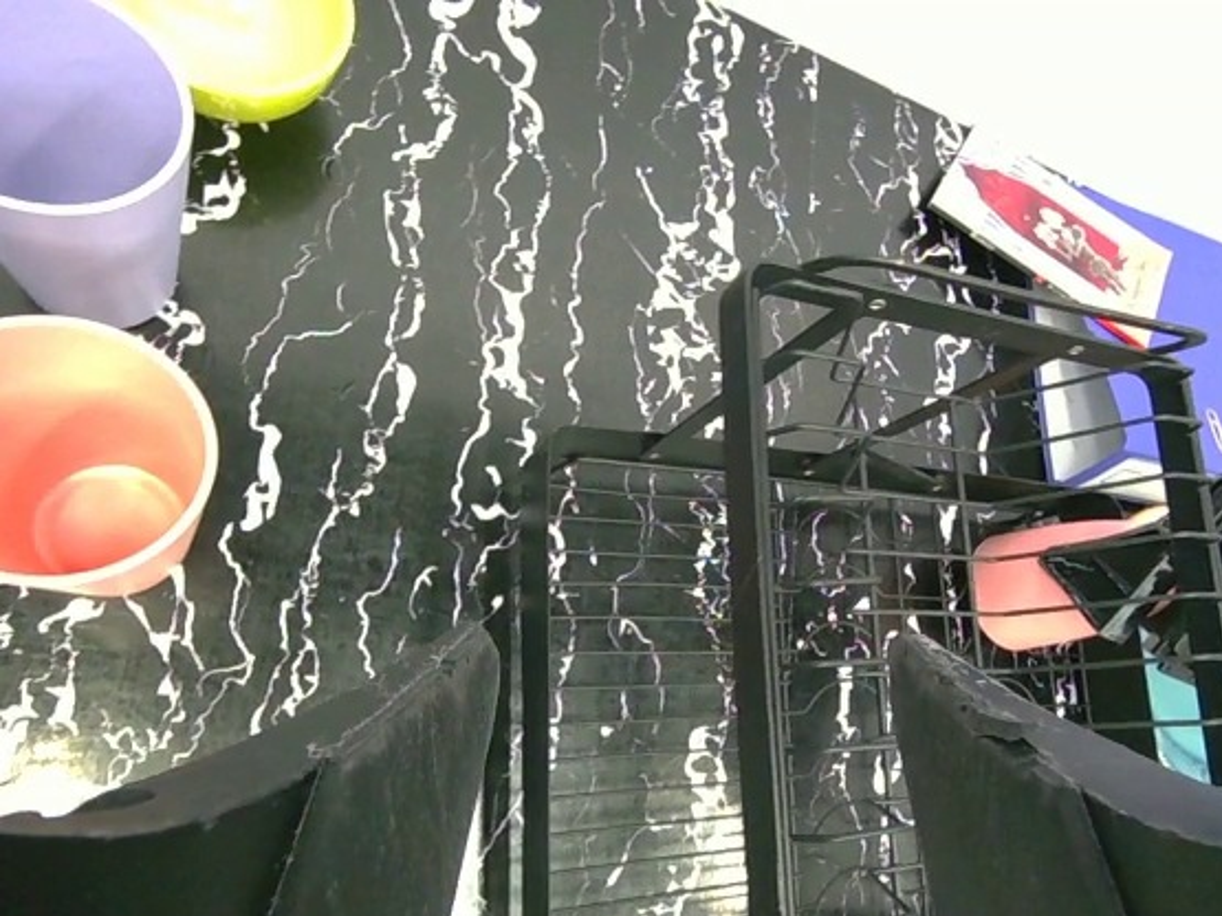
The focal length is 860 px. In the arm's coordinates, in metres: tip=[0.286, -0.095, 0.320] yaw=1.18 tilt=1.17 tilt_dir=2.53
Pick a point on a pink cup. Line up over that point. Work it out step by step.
Pink cup: pixel (111, 450)
Going straight down, the gripper lands at: (406, 711)
Error right in the picture ≈ -0.135 m
Error up in the picture ≈ 0.104 m
Picture right, in the arm's axes = (cos(yaw), sin(yaw)) = (cos(1.18), sin(1.18)) = (0.381, 0.925)
Picture up, in the arm's axes = (-sin(yaw), cos(yaw)) = (-0.925, 0.381)
Move = error right × picture right + error up × picture up = -0.135 × (0.381, 0.925) + 0.104 × (-0.925, 0.381) = (-0.148, -0.085) m
New position = tip + move = (0.286, -0.095) + (-0.148, -0.085) = (0.138, -0.180) m
Distance to move = √((-0.148)² + (-0.085)²) = 0.171 m
Lined up to begin with (within 0.02 m)? 0.171 ≥ 0.02, so no
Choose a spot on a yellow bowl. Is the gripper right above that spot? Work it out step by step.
Yellow bowl: pixel (256, 60)
Going straight down, the gripper lands at: (406, 711)
Error right in the picture ≈ -0.105 m
Error up in the picture ≈ 0.314 m
Picture right, in the arm's axes = (cos(yaw), sin(yaw)) = (cos(1.18), sin(1.18)) = (0.381, 0.925)
Picture up, in the arm's axes = (-sin(yaw), cos(yaw)) = (-0.925, 0.381)
Move = error right × picture right + error up × picture up = -0.105 × (0.381, 0.925) + 0.314 × (-0.925, 0.381) = (-0.330, 0.023) m
New position = tip + move = (0.286, -0.095) + (-0.330, 0.023) = (-0.044, -0.072) m
Distance to move = √((-0.330)² + 0.023²) = 0.331 m
Lined up (within 0.02 m)? 0.331 ≥ 0.02, so no
